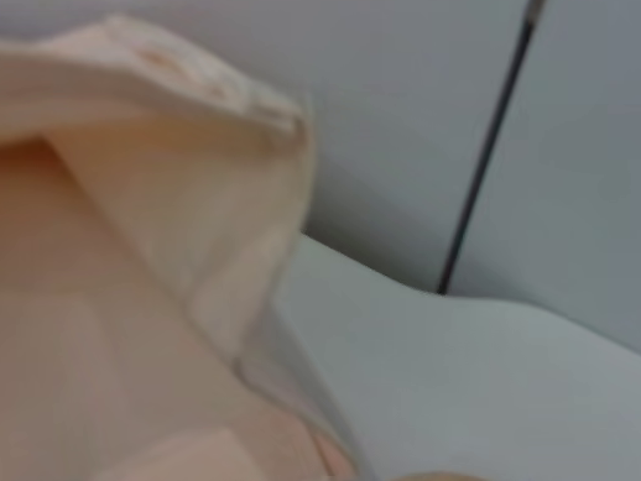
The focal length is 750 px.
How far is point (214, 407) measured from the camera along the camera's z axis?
0.867ft

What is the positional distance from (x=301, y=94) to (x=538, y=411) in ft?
0.531

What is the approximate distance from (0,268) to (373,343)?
0.495 feet

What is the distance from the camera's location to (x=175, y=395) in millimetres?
266

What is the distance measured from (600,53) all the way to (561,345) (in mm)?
116

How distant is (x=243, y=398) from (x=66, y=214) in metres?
0.121

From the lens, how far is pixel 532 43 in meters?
0.257

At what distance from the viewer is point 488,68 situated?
0.889 ft

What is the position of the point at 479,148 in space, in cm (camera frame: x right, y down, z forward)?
(6.2, -3.6, 29.2)

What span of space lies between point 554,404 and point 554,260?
0.057 meters

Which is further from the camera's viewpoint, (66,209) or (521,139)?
(66,209)

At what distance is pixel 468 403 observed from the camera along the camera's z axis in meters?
0.277

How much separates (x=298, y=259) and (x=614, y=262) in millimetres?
124

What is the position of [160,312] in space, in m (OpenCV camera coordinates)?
(-0.062, 0.028, 0.292)

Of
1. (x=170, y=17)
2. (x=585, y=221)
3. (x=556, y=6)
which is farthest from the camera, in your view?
(x=170, y=17)

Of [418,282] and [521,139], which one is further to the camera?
[418,282]

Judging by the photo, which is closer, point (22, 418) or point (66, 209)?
point (22, 418)

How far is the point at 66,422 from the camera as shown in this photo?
0.254m

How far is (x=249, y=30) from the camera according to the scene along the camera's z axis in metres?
0.325

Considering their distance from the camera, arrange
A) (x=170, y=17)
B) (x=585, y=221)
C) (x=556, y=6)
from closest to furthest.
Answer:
(x=556, y=6)
(x=585, y=221)
(x=170, y=17)

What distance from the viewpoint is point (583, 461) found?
0.265m

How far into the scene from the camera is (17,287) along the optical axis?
0.293m

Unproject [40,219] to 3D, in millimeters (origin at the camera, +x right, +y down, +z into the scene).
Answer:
(-120, -9, 320)
